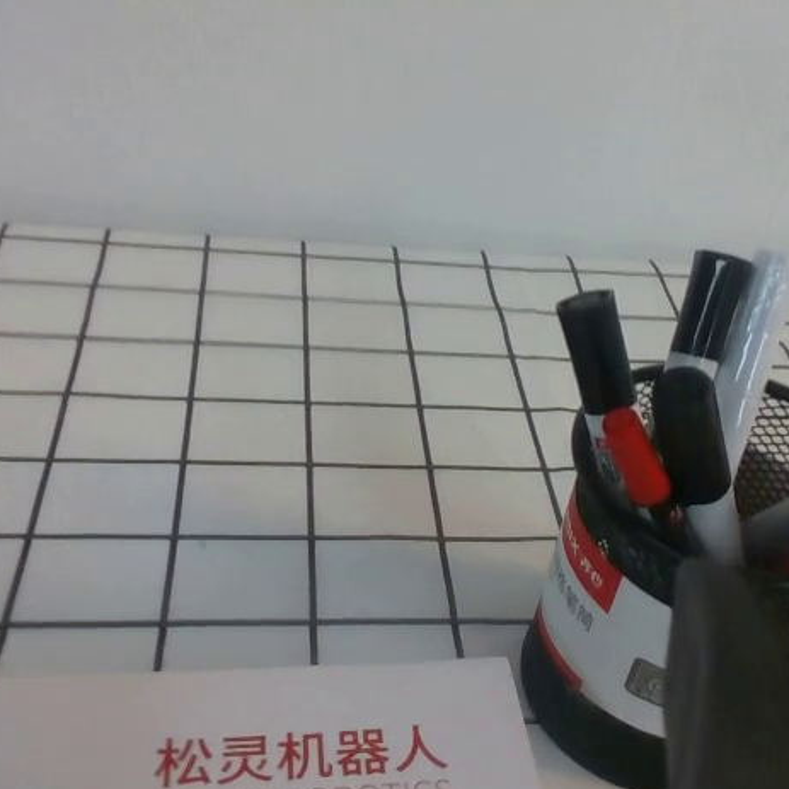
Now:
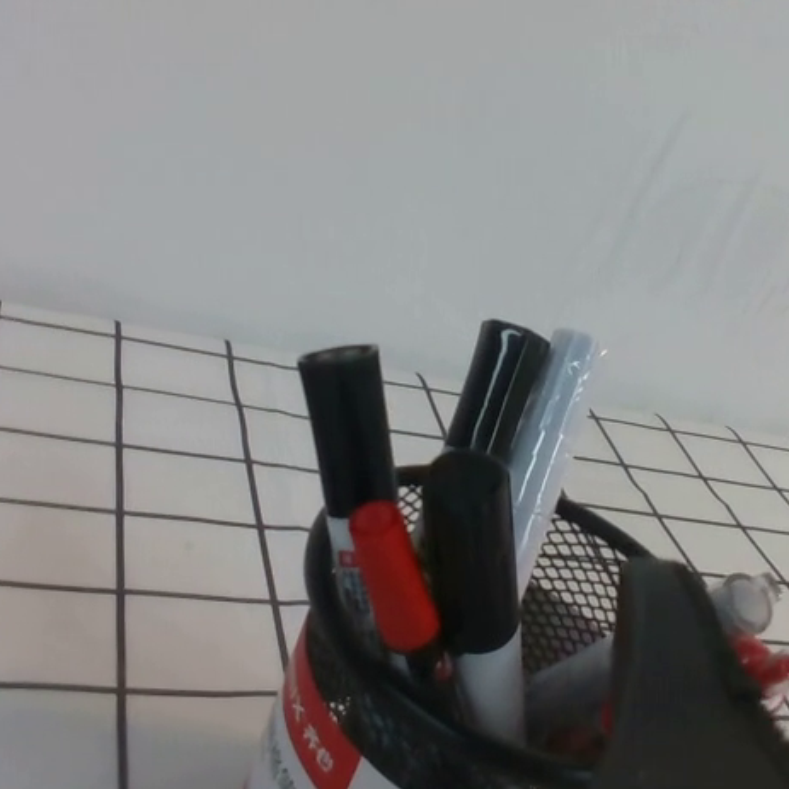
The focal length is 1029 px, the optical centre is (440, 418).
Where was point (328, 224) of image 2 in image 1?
[561, 139]
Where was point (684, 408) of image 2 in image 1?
out of view
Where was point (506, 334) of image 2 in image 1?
[716, 264]
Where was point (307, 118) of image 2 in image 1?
[537, 50]
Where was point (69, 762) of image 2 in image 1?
[414, 589]
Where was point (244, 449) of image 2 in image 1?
[507, 346]
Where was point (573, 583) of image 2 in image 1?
[784, 447]
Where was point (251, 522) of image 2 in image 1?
[519, 406]
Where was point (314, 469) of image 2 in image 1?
[566, 358]
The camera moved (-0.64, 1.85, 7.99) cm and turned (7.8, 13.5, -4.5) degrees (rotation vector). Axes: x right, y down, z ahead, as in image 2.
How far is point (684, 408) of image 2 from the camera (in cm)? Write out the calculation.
In image 1: out of view, so can't triangulate
Depth by eye ~ 58.2 cm
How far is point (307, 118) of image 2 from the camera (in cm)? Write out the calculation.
In image 1: (537, 50)
Lens distortion: small
With the camera's turn undone = (537, 50) rotated by (-7.8, -13.5, 4.5) degrees = (316, 200)
Disparity in y = 200 - 118 = 82 px
Pixels from centre = 200 - 418 = -218 px
Depth = (focal length * move down - pixels from centre * move ahead) / disparity = (1029 * 1.85 - (-218) * 7.99) / 82 = (1903.65 - (-1741.82)) / 82 = 3645.47 / 82 = 44.5 cm
